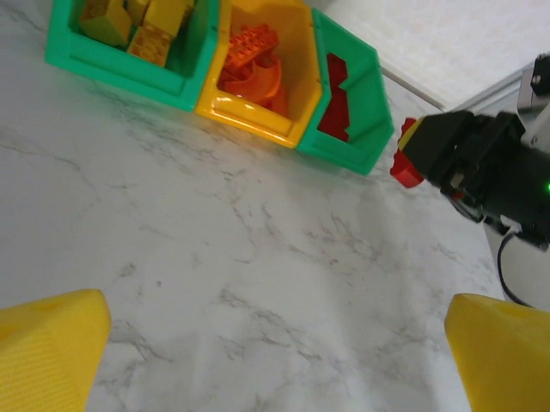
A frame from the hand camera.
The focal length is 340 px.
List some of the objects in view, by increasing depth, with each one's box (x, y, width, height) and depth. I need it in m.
yellow toy block: [398, 118, 26, 32], 0.291 m
green plastic bin: [46, 0, 177, 111], 0.301 m
yellow toy block: [79, 0, 52, 46], 0.302 m
yellow toy block: [127, 26, 44, 41], 0.321 m
orange toy block: [224, 56, 58, 50], 0.375 m
orange toy block: [224, 24, 54, 49], 0.382 m
orange toy block: [265, 85, 24, 33], 0.382 m
yellow plastic bin: [195, 0, 127, 148], 0.413 m
green plastic bin: [296, 9, 98, 165], 0.442 m

